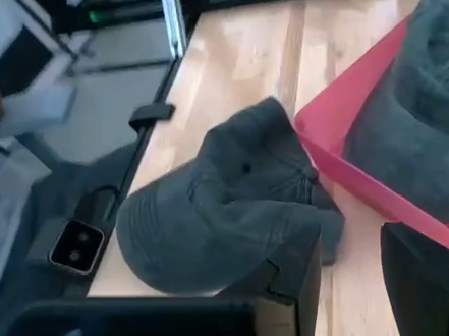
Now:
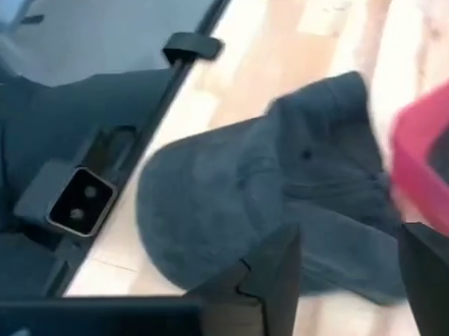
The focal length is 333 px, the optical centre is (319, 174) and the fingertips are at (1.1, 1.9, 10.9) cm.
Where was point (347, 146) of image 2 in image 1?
[280, 154]
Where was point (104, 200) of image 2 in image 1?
[97, 243]
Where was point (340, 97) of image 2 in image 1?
[260, 117]
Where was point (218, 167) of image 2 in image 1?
[174, 190]
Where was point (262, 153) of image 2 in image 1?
[201, 170]
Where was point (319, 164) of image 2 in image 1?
[259, 173]
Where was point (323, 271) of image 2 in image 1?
[267, 246]
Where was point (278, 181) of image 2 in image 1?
[217, 187]
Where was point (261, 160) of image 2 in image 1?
[201, 175]
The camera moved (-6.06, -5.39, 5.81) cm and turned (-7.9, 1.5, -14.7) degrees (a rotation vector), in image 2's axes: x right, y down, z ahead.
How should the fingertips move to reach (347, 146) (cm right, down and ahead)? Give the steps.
In image 1: (280, 154)
Lens distortion: small
Corrected for the turn = (280, 154) rotated by (7.9, -1.5, 14.7) degrees = (283, 97)
Disparity in x = 283 - 347 = -64 px
Pixels from centre = 283 - 319 = -36 px
Depth = (focal length * move right - pixels from centre * move ahead) / disparity = (333 * (-6.06) - (-36) * 5.81) / (-64) = (-2017.98 - (-209.16)) / (-64) = -1808.82 / (-64) = 28.3 cm
Right of the camera = (x - centre x) * depth / focal length = (347 - 319) * 28.3 / 333 = 2.4 cm
Down from the camera = (y - centre y) * depth / focal length = (146 - 174) * 28.3 / 333 = -2.4 cm
From the fingertips = (right, down, depth) - fingertips = (2.4, -2.4, 28.3) - (1.1, 1.9, 10.9) = (1.3, -4.3, 17.4) cm
Would the fingertips close on that exact spot? no
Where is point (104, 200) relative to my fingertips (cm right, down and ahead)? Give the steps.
In image 1: (97, 243)
Lens distortion: small
Corrected for the turn = (97, 243) rotated by (7.9, -1.5, 14.7) degrees = (81, 138)
Disparity in y = 138 - 200 = -62 px
Pixels from centre = 138 - 174 = -36 px
Depth = (focal length * move down - pixels from centre * move ahead) / disparity = (333 * (-5.39) - (-36) * 5.81) / (-62) = (-1794.87 - (-209.16)) / (-62) = -1585.71 / (-62) = 25.6 cm
Right of the camera ≈ -16.8 cm
Down from the camera ≈ 2.0 cm
From the fingertips = (right, down, depth) - fingertips = (-16.8, 2.0, 25.6) - (1.1, 1.9, 10.9) = (-17.9, 0.1, 14.7) cm
Would the fingertips close on that exact spot? no
